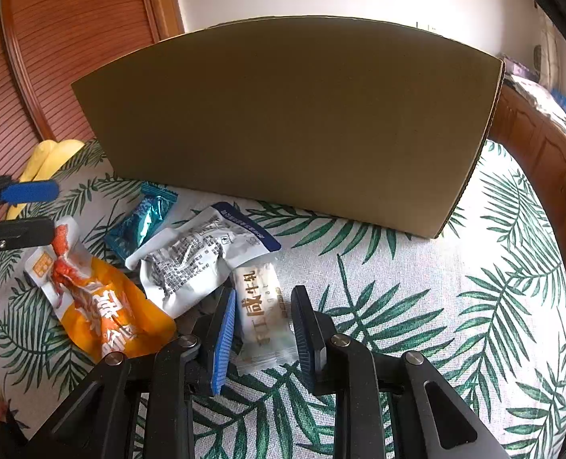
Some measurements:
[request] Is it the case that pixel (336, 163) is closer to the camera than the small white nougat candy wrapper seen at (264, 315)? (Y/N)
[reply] N.
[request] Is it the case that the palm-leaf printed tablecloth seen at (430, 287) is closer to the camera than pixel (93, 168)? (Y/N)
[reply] Y.
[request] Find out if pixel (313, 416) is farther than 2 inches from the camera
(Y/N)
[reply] Y.
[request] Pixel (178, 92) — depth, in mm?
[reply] Close to 118 millimetres.
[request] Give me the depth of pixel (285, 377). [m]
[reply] Roughly 0.101 metres from the viewpoint.
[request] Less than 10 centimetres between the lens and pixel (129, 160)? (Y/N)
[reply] N.
